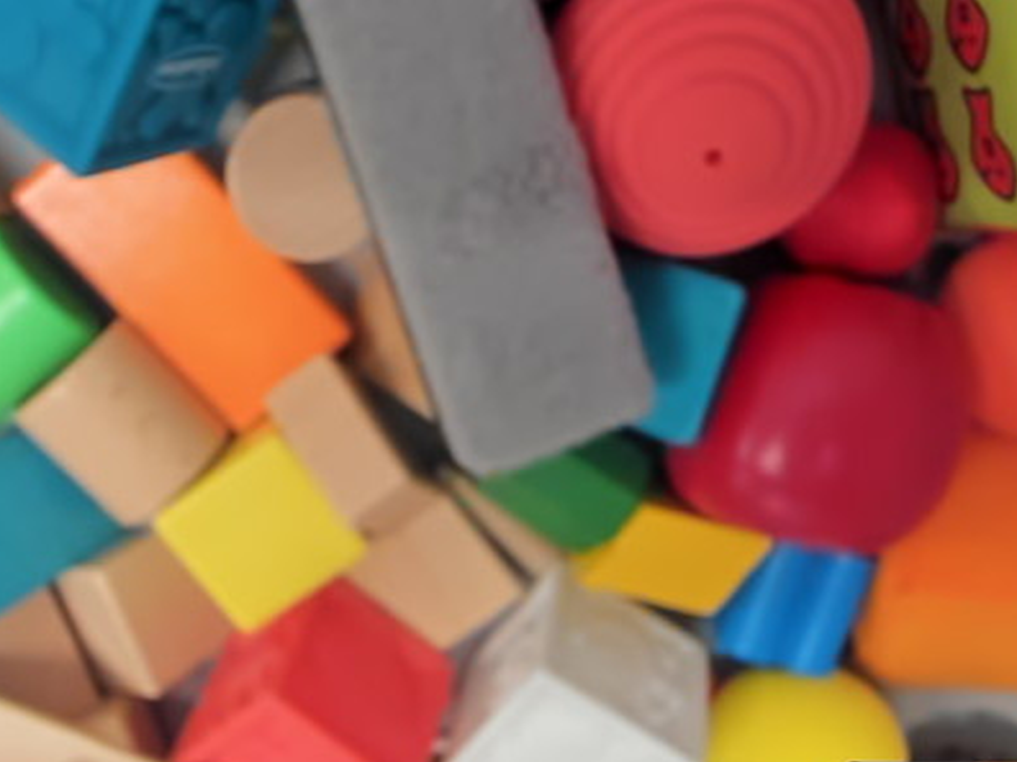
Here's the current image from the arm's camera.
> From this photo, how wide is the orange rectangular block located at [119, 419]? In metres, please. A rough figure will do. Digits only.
0.04
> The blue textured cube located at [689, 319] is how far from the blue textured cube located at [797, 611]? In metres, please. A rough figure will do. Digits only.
0.10
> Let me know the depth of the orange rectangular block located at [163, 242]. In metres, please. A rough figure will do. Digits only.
0.36
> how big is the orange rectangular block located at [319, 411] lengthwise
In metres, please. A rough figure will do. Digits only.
0.05
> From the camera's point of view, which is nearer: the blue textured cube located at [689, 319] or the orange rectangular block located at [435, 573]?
blue textured cube
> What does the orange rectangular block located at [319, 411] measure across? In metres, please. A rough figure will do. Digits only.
0.02
